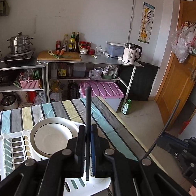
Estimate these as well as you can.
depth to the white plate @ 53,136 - 0.34 meters.
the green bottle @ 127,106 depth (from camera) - 1.62 meters.
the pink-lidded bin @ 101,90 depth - 1.53 meters.
